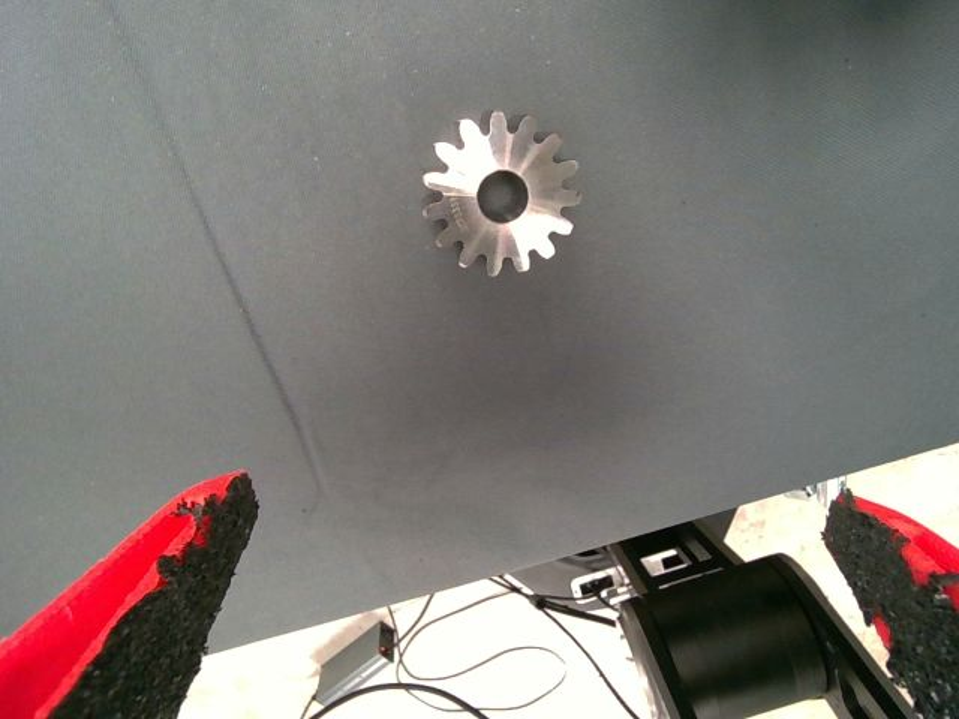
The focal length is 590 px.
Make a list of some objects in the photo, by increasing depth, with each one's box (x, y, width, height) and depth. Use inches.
silver metal gear: [424, 111, 157, 165]; 7.5 in
black cylindrical machine: [644, 560, 183, 159]; 20.7 in

